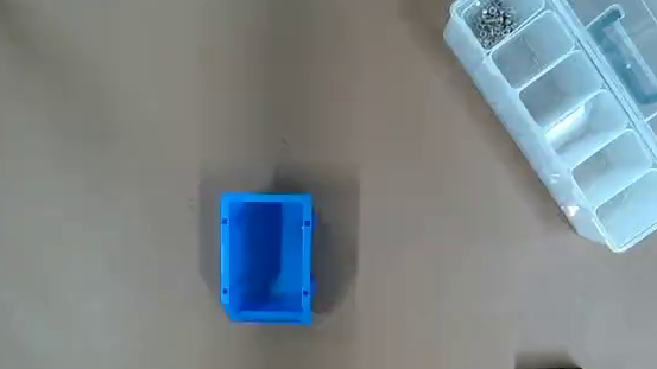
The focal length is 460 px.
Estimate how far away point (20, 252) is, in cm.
65.9
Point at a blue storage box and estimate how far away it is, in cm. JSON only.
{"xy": [265, 255], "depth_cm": 65.1}
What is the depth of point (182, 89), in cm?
63.3
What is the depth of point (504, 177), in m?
0.636
